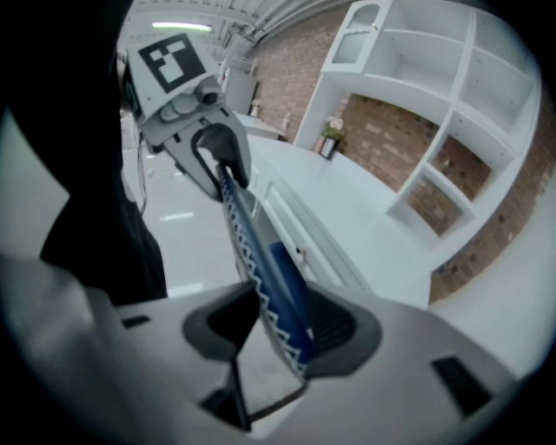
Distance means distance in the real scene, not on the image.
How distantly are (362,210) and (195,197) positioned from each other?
1.425 meters

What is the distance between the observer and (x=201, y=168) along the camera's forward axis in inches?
5.00

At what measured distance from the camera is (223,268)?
834 millimetres

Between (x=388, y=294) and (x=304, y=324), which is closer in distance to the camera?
(x=304, y=324)

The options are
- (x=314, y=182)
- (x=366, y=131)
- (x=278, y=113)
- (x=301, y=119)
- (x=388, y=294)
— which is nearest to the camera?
(x=388, y=294)

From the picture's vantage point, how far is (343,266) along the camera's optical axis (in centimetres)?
23.5

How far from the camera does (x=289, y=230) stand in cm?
37.9

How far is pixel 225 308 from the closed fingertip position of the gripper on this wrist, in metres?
0.053

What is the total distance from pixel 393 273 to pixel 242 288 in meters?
0.323

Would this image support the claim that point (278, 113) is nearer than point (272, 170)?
No

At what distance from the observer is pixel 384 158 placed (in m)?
0.625

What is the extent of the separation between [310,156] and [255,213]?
1.585ft

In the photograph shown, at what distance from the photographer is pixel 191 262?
0.765m

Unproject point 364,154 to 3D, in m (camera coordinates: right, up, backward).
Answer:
(0.540, 0.423, -0.723)

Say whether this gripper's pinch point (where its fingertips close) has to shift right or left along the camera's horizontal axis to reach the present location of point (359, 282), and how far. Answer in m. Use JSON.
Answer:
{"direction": "right", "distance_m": 0.149}

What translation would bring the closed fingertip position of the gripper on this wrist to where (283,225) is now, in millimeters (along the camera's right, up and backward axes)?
(11, 30, -299)

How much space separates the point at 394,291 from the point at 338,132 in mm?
932

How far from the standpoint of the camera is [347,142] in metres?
0.807

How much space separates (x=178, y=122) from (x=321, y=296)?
8.06 inches

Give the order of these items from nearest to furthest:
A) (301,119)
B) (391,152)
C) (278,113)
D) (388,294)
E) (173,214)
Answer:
(388,294)
(391,152)
(173,214)
(301,119)
(278,113)

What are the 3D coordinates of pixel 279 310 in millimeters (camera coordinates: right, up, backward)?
(-2, -68, -84)

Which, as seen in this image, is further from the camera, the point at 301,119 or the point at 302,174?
the point at 301,119

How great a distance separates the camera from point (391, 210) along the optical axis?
0.431 meters

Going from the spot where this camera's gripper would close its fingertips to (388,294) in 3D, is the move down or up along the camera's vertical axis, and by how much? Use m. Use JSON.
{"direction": "down", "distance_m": 0.091}

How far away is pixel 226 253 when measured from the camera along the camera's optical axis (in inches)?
36.43

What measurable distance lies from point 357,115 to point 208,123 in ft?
3.389

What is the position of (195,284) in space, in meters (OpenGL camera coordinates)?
(-0.551, -0.422, -0.684)
